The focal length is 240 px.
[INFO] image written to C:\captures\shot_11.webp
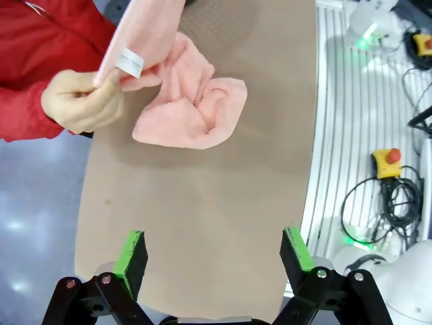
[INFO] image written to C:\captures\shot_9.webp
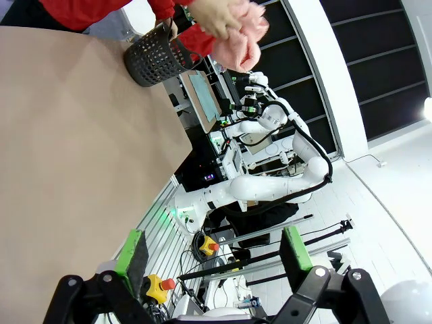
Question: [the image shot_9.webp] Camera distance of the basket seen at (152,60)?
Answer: It's 0.823 m away.

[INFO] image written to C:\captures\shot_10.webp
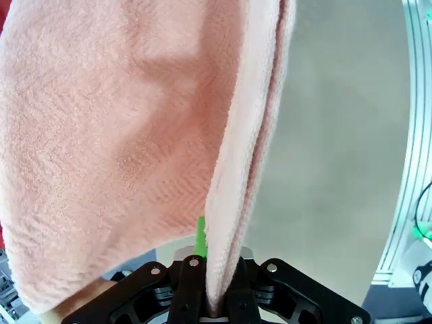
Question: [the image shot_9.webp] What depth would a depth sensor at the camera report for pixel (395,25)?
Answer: The camera is 3.361 m from pixel (395,25).

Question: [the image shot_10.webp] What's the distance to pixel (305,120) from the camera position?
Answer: The camera is 0.471 m from pixel (305,120).

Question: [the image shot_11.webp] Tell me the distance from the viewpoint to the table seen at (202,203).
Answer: I'd say 0.580 m.

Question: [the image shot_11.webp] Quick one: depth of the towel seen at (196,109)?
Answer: The towel seen at (196,109) sits about 0.570 m away.

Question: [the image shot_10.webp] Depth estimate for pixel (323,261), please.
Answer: Roughly 0.517 m.

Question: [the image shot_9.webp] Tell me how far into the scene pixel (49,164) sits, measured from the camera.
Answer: Maybe 0.410 m.

